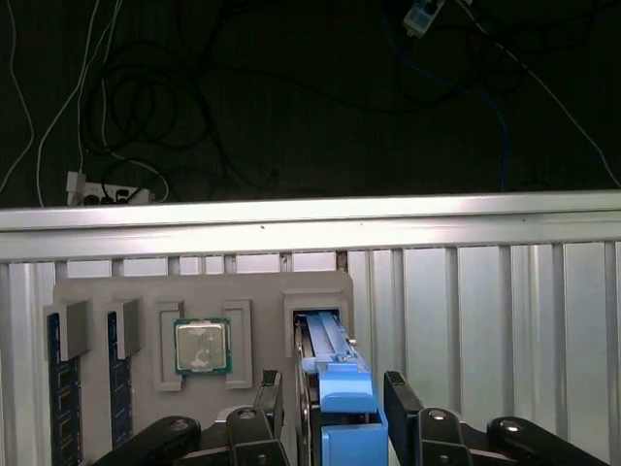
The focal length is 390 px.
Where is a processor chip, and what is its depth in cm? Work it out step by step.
Location: (202, 346)
Edges: (175, 347), (230, 346)
Span in the image = √((230 − 175)² + (347 − 346)²) = 55 px
Real span ≈ 3.6 cm
Distance = focal length × real span / span in the image = 390 × 3.6 / 55 = 25.5 cm
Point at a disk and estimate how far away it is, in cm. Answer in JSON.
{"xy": [339, 389], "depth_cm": 12.2}
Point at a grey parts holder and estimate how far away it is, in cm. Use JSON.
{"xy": [98, 292], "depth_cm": 26.3}
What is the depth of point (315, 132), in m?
1.10
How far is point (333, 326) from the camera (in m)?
0.20
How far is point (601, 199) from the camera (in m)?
0.28
